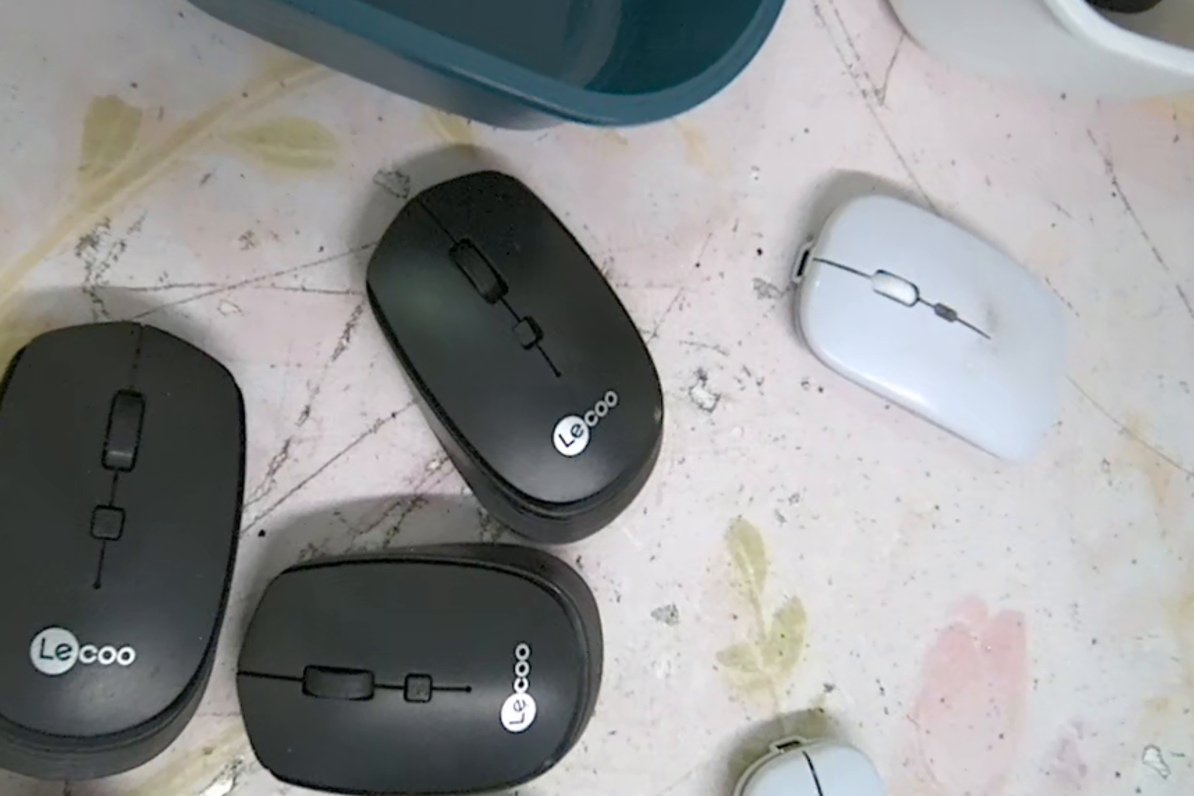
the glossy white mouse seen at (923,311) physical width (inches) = 2.2
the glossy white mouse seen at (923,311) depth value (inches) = 11.3
